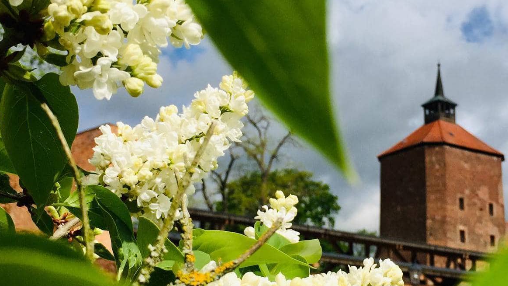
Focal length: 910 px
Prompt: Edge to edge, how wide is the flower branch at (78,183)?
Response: Just about 0.005 meters.

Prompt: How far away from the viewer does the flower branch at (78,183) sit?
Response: The camera is 0.667 meters from the flower branch at (78,183).

